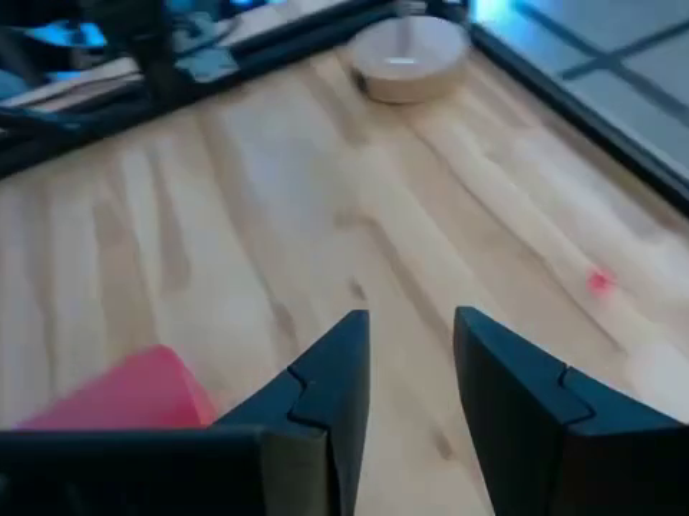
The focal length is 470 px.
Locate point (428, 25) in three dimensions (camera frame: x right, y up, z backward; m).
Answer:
(0.104, 0.288, -0.569)

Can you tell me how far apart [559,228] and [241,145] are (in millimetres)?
356

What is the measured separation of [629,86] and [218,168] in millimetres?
1833

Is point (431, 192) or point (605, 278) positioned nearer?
point (605, 278)

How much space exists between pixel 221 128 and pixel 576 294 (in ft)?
1.433

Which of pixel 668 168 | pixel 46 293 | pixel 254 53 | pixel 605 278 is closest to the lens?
pixel 605 278

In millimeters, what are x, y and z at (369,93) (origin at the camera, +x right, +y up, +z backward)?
(30, 194, -549)

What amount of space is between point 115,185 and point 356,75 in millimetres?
308

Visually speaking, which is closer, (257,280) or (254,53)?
(257,280)

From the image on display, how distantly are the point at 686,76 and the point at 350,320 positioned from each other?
2209 millimetres

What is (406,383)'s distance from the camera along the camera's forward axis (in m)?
0.345

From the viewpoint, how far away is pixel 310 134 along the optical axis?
1.758 feet

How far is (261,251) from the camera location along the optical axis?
0.448m

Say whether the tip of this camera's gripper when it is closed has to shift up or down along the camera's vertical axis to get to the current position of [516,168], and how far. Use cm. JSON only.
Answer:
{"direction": "up", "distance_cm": 10.6}

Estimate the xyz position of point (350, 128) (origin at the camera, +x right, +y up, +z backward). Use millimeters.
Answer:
(8, 147, -530)

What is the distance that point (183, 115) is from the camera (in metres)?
0.606

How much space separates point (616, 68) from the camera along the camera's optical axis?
1.818m

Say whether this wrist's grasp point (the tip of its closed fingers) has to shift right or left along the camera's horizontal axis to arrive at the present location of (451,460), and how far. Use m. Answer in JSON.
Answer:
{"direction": "right", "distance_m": 0.054}

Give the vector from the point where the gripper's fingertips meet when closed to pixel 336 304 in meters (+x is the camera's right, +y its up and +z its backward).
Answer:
(-0.024, -0.021, -0.289)

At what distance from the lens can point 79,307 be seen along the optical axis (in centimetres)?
45.0

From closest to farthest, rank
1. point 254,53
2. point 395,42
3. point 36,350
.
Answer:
point 36,350, point 395,42, point 254,53

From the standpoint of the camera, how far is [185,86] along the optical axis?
1.982 feet

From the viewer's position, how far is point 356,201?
18.21 inches

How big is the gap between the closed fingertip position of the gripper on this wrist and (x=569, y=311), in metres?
0.291

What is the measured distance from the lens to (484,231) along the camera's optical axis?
1.351ft

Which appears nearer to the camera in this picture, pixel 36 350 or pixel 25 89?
pixel 36 350

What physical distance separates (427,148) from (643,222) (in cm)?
21.7
